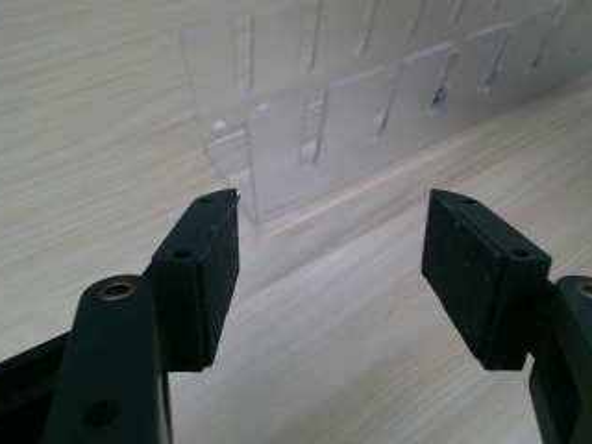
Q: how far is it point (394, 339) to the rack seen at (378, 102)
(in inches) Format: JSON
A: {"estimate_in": 4.2}
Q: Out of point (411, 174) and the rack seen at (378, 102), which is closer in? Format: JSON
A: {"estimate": "rack seen at (378, 102)"}
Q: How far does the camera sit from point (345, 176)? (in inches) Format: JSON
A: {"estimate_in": 8.5}
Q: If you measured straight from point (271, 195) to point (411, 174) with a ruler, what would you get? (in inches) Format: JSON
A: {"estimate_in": 3.5}
